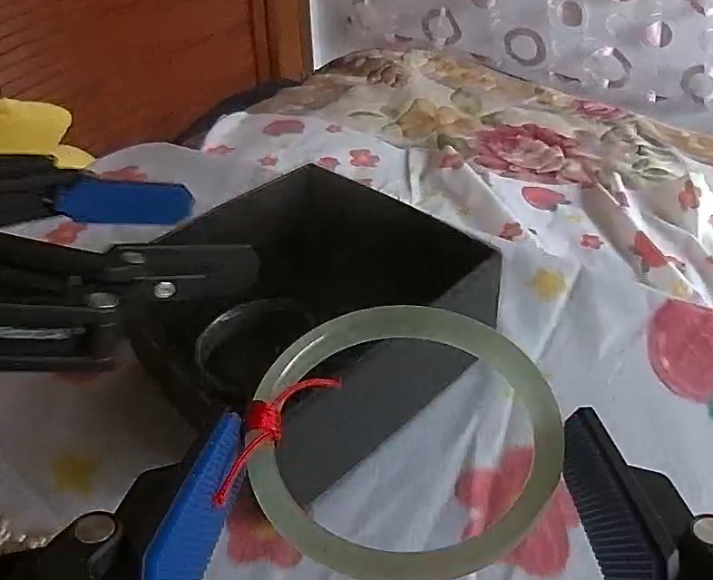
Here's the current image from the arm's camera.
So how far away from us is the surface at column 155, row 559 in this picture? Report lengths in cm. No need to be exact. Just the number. 7
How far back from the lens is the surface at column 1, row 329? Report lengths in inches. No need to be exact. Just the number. 5
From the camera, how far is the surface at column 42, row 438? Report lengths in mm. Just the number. 230
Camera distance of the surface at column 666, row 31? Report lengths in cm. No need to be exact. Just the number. 152
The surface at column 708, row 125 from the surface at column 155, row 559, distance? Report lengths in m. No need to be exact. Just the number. 2.09
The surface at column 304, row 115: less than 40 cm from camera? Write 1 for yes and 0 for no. 0
